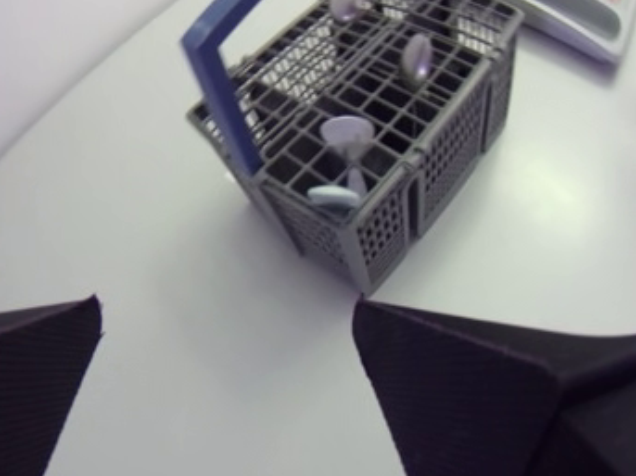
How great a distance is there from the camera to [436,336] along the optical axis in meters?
0.076

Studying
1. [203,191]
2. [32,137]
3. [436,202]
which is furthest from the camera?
[32,137]

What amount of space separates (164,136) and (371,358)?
40.8 centimetres

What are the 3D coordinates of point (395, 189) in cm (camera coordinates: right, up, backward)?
(4.4, 2.6, -22.9)

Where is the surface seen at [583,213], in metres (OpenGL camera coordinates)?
(0.222, 0.014, -0.299)

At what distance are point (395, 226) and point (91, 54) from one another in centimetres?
56.4

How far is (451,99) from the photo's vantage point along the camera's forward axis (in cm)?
23.1

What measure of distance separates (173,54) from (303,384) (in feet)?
1.500

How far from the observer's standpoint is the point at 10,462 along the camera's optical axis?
0.054m

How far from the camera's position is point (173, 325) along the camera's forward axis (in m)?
0.332

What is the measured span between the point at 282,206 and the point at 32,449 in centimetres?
20.7

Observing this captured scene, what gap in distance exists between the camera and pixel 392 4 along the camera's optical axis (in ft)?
0.905

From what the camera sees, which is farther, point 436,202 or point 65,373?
point 436,202

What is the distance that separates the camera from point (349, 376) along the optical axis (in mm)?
288

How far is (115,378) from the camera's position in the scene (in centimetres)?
31.7

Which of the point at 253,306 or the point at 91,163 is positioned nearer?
the point at 253,306

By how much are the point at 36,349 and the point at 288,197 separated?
0.602 ft

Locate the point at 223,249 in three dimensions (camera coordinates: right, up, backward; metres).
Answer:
(-0.081, -0.010, -0.356)

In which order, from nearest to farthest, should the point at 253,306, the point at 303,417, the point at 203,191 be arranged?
1. the point at 303,417
2. the point at 253,306
3. the point at 203,191

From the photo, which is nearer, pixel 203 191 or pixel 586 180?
pixel 586 180

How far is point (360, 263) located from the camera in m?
0.263

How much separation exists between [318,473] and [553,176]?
293mm

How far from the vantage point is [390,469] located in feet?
0.828
